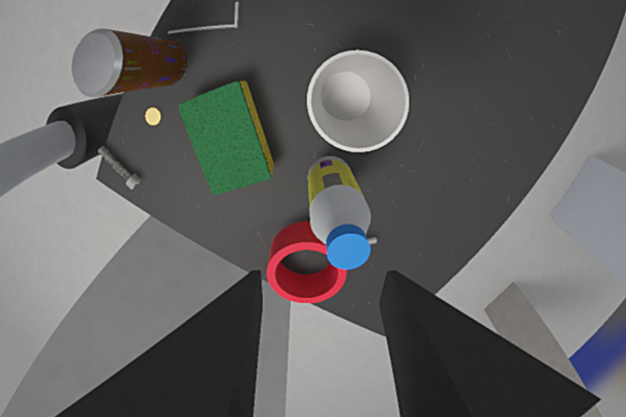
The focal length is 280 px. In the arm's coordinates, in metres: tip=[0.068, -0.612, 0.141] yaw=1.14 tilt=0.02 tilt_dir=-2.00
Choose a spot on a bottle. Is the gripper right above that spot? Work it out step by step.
Bottle: at (338, 212)
Spot straight below the gripper: (308, 136)
Error right in the image ≈ 0.021 m
Error up in the image ≈ -0.031 m
Image right, in the arm's axes = (cos(yaw), sin(yaw)) = (cos(1.14), sin(1.14)) = (0.418, 0.909)
Image up, in the arm's axes = (-sin(yaw), cos(yaw)) = (-0.909, 0.418)
Move = error right × image right + error up × image up = 0.021 × (0.418, 0.909) + (-0.031) × (-0.909, 0.418) = (0.037, 0.006) m
New position = tip + move = (0.068, -0.612) + (0.037, 0.006) = (0.105, -0.606) m
Length of the move = √(0.037² + 0.006²) = 0.037 m
Lined up (within 0.02 m)? 0.037 ≥ 0.02, so no
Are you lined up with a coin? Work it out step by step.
Coin: at (153, 116)
Spot straight below the gripper: (308, 136)
Error right in the image ≈ -0.182 m
Error up in the image ≈ 0.029 m
Image right, in the arm's axes = (cos(yaw), sin(yaw)) = (cos(1.14), sin(1.14)) = (0.418, 0.909)
Image up, in the arm's axes = (-sin(yaw), cos(yaw)) = (-0.909, 0.418)
Move = error right × image right + error up × image up = -0.182 × (0.418, 0.909) + 0.029 × (-0.909, 0.418) = (-0.102, -0.153) m
New position = tip + move = (0.068, -0.612) + (-0.102, -0.153) = (-0.034, -0.765) m
Length of the move = √((-0.102)² + (-0.153)²) = 0.184 m
Lined up (within 0.02 m)? 0.184 ≥ 0.02, so no
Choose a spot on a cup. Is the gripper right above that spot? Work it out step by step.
Cup: at (358, 100)
Spot straight below the gripper: (308, 136)
Error right in the image ≈ 0.053 m
Error up in the image ≈ 0.043 m
Image right, in the arm's axes = (cos(yaw), sin(yaw)) = (cos(1.14), sin(1.14)) = (0.418, 0.909)
Image up, in the arm's axes = (-sin(yaw), cos(yaw)) = (-0.909, 0.418)
Move = error right × image right + error up × image up = 0.053 × (0.418, 0.909) + 0.043 × (-0.909, 0.418) = (-0.017, 0.066) m
New position = tip + move = (0.068, -0.612) + (-0.017, 0.066) = (0.051, -0.546) m
Length of the move = √((-0.017)² + 0.066²) = 0.068 m
Lined up (within 0.02 m)? 0.068 ≥ 0.02, so no
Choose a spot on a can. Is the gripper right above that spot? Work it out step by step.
Can: at (125, 62)
Spot straight below the gripper: (308, 136)
Error right in the image ≈ -0.134 m
Error up in the image ≈ 0.085 m
Image right, in the arm's axes = (cos(yaw), sin(yaw)) = (cos(1.14), sin(1.14)) = (0.418, 0.909)
Image up, in the arm's axes = (-sin(yaw), cos(yaw)) = (-0.909, 0.418)
Move = error right × image right + error up × image up = -0.134 × (0.418, 0.909) + 0.085 × (-0.909, 0.418) = (-0.133, -0.086) m
New position = tip + move = (0.068, -0.612) + (-0.133, -0.086) = (-0.065, -0.698) m
Length of the move = √((-0.133)² + (-0.086)²) = 0.158 m
Lined up (within 0.02 m)? 0.158 ≥ 0.02, so no
